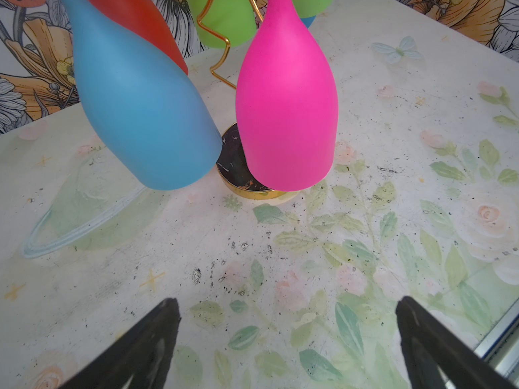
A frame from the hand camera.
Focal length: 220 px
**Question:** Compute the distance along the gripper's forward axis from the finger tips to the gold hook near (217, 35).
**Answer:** 0.229 m

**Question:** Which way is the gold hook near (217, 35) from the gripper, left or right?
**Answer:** left

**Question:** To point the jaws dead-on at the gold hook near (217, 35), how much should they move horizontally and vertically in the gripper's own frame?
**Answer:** 0.074 m left, then 0.114 m up

